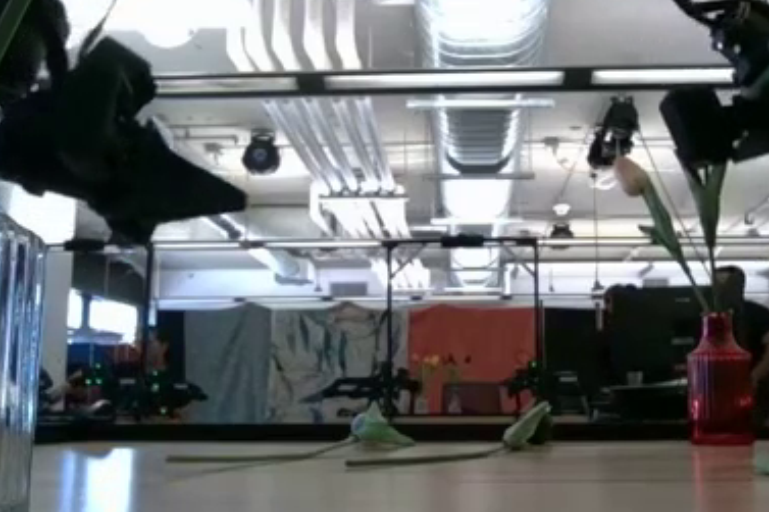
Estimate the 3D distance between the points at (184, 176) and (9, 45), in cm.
13.5
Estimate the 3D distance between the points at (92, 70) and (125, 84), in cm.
1.8
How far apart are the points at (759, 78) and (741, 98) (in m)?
0.03
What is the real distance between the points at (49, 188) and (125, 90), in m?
0.10
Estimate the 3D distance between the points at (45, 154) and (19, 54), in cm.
7.6
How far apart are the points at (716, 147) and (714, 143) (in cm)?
0.7
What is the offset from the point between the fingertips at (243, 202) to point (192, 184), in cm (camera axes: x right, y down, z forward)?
-2.9, -0.9, -2.1
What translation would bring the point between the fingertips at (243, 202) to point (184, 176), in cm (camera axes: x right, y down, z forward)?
-3.4, -1.4, -2.2
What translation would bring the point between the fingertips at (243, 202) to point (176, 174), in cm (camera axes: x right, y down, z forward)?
-4.0, -1.5, -2.3
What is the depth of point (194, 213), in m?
0.48
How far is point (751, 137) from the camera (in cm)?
63.0
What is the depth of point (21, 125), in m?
0.43
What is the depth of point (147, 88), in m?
0.49
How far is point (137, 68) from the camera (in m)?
0.45
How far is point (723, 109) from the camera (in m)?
0.54
